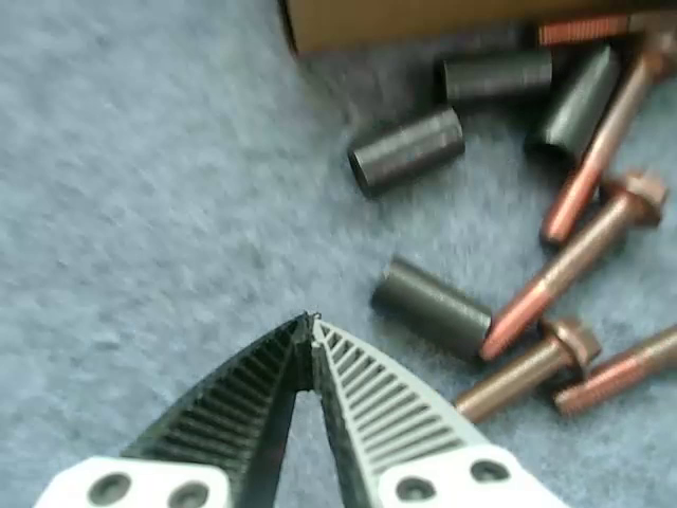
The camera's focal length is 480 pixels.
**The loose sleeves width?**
Close to 0.017 m.

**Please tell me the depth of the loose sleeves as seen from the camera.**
I'd say 0.140 m.

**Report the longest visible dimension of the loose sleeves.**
I make the loose sleeves about 0.034 m.

